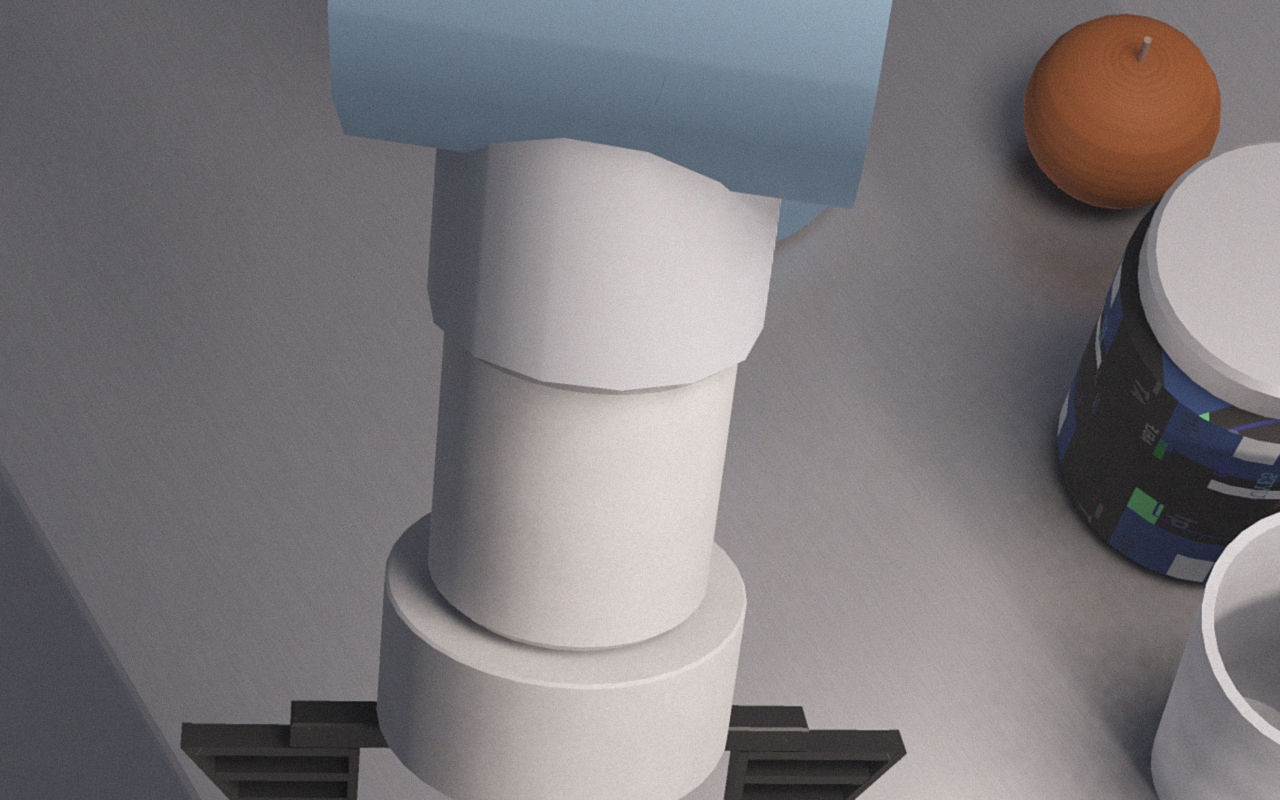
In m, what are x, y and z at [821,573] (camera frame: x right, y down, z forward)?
(0.054, 0.051, 0.717)

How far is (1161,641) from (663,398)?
0.331m

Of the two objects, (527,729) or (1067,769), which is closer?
(527,729)

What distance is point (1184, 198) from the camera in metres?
0.642

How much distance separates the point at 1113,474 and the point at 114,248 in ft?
1.034

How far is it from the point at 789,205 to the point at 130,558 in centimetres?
22.6

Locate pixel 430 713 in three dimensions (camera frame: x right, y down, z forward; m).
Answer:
(-0.039, 0.059, 0.453)

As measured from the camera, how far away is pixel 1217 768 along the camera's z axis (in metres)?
0.628

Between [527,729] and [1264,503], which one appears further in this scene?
[1264,503]

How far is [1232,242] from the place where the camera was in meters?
0.636

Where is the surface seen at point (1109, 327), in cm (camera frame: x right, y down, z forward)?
(12.8, -2.0, 66.4)

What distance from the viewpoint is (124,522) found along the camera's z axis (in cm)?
71.8

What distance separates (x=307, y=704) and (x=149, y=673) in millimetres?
230

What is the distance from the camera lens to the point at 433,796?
68.2cm

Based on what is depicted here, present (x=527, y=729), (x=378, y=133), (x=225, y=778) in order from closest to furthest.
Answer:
1. (x=378, y=133)
2. (x=527, y=729)
3. (x=225, y=778)

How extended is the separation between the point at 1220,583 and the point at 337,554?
258 mm

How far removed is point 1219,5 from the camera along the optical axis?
818mm

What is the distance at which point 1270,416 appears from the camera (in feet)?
2.057

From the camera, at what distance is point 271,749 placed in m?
0.477

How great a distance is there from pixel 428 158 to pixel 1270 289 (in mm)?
280

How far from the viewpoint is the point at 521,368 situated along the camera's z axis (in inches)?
16.39

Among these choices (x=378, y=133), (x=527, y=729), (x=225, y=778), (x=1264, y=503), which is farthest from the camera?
(x=1264, y=503)
